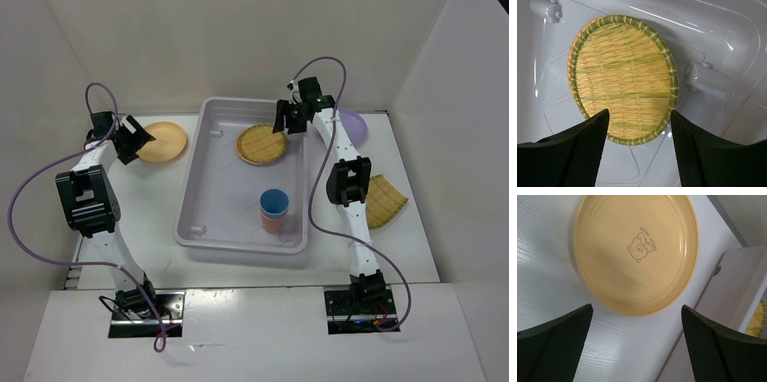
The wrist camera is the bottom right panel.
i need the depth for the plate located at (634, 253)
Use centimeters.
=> 22.5 centimeters.
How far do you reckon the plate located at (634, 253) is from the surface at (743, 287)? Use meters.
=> 0.191 meters.
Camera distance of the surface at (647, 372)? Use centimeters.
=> 29.8 centimeters.
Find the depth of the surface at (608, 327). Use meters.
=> 0.231 meters.
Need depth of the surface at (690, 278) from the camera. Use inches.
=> 10.3 inches.
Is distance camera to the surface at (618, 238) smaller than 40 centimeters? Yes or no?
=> Yes.
